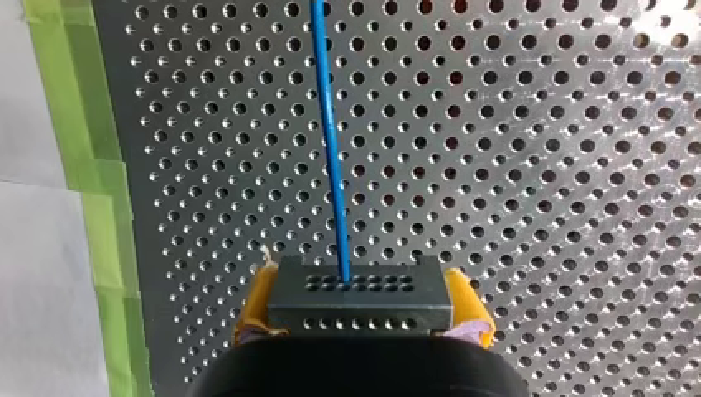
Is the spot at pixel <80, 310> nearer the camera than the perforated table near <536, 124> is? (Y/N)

N

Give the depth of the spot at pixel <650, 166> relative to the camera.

Estimated at 0.303 metres.

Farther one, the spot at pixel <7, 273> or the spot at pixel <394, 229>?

I think the spot at pixel <7, 273>.

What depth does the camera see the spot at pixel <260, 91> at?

About 0.326 metres from the camera.

